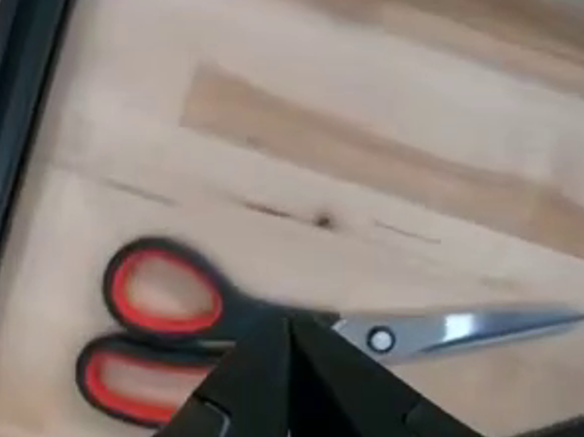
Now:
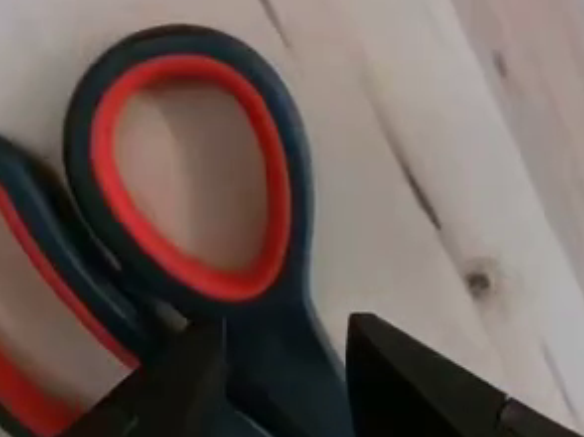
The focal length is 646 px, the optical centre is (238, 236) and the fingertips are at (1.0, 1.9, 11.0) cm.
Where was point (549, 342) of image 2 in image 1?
[377, 218]
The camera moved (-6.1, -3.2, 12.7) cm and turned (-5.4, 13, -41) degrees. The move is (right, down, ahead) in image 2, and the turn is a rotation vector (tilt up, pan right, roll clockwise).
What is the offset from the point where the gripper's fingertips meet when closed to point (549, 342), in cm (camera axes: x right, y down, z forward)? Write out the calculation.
Same point in image 1: (377, 218)
Lens distortion: small
Without the rotation = (377, 218) rotated by (5.4, -13, 41) degrees = (239, 207)
Parallax in x = 239 − 549 = -310 px
Pixels from centre = 239 − 238 = 1 px
Depth = (focal length × move right − pixels from centre × move ahead) / parallax = (646 × (-6.1) − 1 × 12.7) / (-310) = (-3940.6 − 12.7) / (-310) = -3953.3 / (-310) = 12.8 cm
Right of the camera = (x − centre x) × depth / focal length = (549 − 238) × 12.8 / 646 = 6.2 cm
Down from the camera = (y − centre y) × depth / focal length = (342 − 236) × 12.8 / 646 = 2.1 cm
Offset = (right, down, depth) − fingertips = (6.2, 2.1, 12.8) − (1.0, 1.9, 11.0) = (5.2, 0.2, 1.8) cm
If I closed now, would that point be between the fingertips? no
